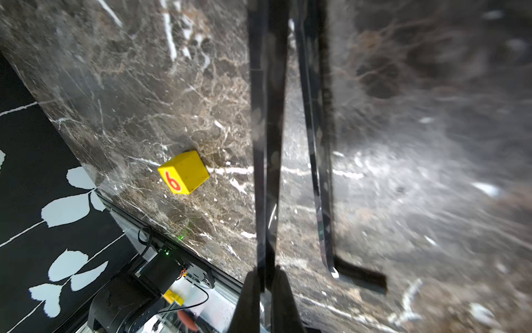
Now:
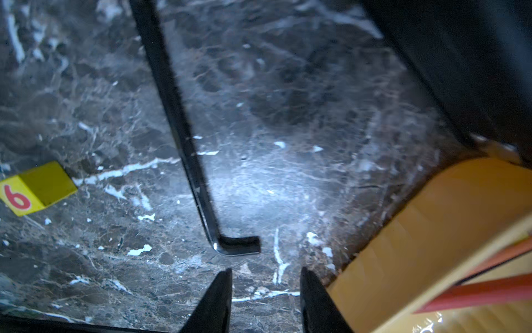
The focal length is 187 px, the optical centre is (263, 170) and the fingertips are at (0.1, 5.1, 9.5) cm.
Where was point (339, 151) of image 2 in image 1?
out of view
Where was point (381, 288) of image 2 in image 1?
out of view
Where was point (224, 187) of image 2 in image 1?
[357, 214]
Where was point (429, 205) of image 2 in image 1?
out of view
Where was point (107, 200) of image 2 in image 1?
[230, 190]
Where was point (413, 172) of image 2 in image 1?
out of view
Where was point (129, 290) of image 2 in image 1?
[239, 257]
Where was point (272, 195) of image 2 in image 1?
[431, 245]
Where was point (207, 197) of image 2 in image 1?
[332, 217]
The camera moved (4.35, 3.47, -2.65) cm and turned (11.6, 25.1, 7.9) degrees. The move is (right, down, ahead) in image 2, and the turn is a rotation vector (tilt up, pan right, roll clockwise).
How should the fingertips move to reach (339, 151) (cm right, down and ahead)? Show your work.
Match in image 1: out of view, so can't triangulate
Depth by eye ≈ 14.1 cm
Right of the camera = (x - centre x) * depth / focal length = (339 - 263) * 14.1 / 187 = 5.7 cm
Down from the camera = (y - centre y) * depth / focal length = (151 - 170) * 14.1 / 187 = -1.4 cm
From the fingertips = (right, down, depth) - fingertips = (5.7, -1.4, 14.1) - (0.1, 5.1, 9.5) = (5.6, -6.5, 4.6) cm
Is that point where the fingertips would close? no
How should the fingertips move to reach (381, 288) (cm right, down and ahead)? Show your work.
Match in image 1: out of view, so can't triangulate
Depth by eye ≈ 13.4 cm
Right of the camera ≈ 8.5 cm
Down from the camera ≈ 7.9 cm
From the fingertips = (right, down, depth) - fingertips = (8.5, 7.9, 13.4) - (0.1, 5.1, 9.5) = (8.4, 2.8, 3.9) cm
Is that point where the fingertips would close? no
